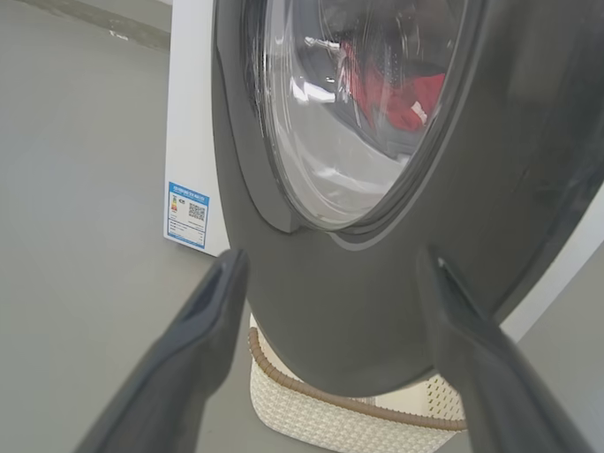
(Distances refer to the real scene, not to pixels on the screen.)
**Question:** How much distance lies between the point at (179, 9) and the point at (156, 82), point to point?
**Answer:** approximately 72.2 centimetres

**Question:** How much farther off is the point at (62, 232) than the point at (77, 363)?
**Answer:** approximately 15.5 centimetres

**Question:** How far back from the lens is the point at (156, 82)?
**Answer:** approximately 115.9 centimetres

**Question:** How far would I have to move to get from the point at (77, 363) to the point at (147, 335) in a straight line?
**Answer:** approximately 8.8 centimetres

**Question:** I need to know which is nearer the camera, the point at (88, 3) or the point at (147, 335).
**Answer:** the point at (147, 335)

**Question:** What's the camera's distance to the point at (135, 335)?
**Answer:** approximately 60.2 centimetres

